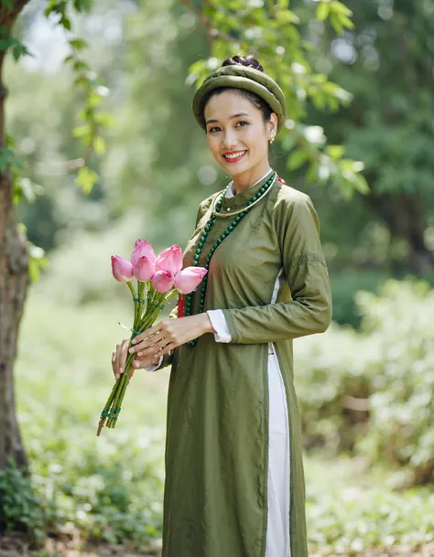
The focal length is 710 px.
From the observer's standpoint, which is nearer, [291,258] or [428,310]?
[291,258]

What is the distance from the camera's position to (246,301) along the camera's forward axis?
2.18m

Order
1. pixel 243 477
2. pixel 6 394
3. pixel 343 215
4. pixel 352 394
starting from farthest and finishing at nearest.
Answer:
pixel 343 215 > pixel 352 394 > pixel 6 394 > pixel 243 477

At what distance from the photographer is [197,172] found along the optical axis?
13.6 m

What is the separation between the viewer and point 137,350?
6.80 ft

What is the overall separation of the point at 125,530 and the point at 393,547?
1.35 m

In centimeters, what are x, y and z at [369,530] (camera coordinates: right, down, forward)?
(80, 131, 371)

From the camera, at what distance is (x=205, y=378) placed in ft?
7.14

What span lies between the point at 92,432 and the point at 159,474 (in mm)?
841

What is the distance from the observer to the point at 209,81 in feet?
7.14

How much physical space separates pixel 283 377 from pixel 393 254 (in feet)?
41.6

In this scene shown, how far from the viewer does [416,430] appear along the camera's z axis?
4.61m

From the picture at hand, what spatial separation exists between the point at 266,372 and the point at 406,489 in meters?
2.95

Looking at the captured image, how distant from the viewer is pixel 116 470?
4281 millimetres

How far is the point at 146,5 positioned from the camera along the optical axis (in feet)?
46.0

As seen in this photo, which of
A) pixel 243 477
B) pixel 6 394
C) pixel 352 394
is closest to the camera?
pixel 243 477

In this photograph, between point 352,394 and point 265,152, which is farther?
point 352,394

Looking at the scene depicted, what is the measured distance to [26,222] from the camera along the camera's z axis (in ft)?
77.4

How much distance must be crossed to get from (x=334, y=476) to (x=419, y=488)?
772 millimetres

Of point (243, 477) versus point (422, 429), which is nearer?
point (243, 477)

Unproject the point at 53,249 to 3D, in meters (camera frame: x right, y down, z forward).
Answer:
(-5.61, -1.01, 24.38)

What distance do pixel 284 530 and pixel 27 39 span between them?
19083 millimetres

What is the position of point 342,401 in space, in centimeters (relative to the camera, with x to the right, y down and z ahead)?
(100, 98, 564)
